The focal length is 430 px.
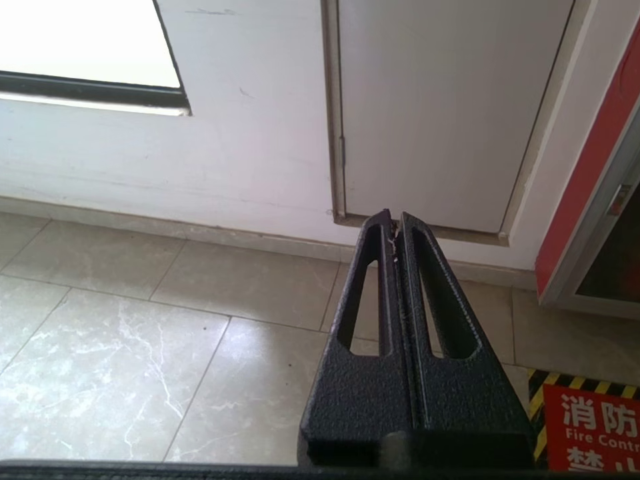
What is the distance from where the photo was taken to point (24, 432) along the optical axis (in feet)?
3.968

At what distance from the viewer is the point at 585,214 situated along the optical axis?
0.940 metres

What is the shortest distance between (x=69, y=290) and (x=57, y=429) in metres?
0.491

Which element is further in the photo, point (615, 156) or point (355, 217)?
point (355, 217)

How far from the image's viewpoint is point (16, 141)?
1540mm

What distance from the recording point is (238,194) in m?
1.440

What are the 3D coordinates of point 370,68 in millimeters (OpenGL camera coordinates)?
(126, 419, -1056)

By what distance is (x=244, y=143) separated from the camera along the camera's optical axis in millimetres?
1280

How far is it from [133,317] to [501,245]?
119.0cm

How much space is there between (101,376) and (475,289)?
1182mm

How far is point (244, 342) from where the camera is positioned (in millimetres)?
1342

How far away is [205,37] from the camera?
3.551ft

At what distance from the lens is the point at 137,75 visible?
130.1 cm

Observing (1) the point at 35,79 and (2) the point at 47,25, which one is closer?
(2) the point at 47,25

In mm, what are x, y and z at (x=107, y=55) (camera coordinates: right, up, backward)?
(-594, 522, -1280)

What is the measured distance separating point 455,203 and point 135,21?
3.305 ft
